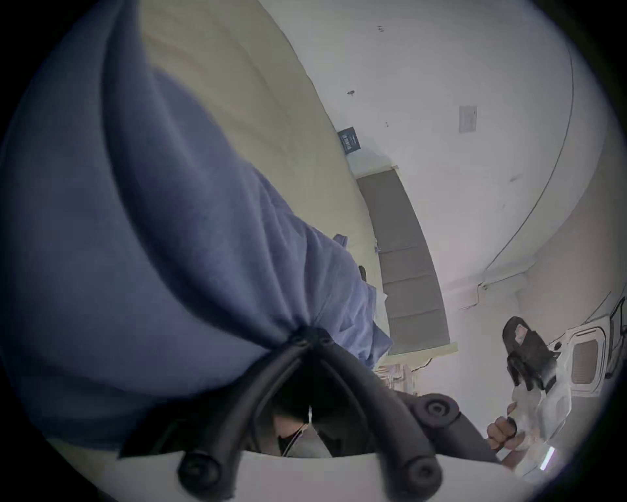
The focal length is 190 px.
**Question:** Is the point at (470, 245) in front of the point at (359, 118), as seen from the camera?
**Answer:** No.

**Question:** What's the range from the camera to the point at (414, 185)? Report lengths in inches. Leave out the unit.
**Answer:** 54.4

**Question:** distance from camera to the point at (382, 153)? Report lengths in inches. Leave out the unit.
**Answer:** 44.9

**Question:** What's the length of the vector from the point at (385, 249) to the point at (414, 185)? Report lengths in inches. Leave out the unit.
**Answer:** 35.1

**Question:** What's the range from the camera to the point at (380, 270)? Report lengths in inches. Leave out the unit.
**Answer:** 33.6

**Question:** Compute the depth of the point at (385, 249) in camera coordinates. Report lengths in inches. Leave out the unit.
**Answer:** 35.3

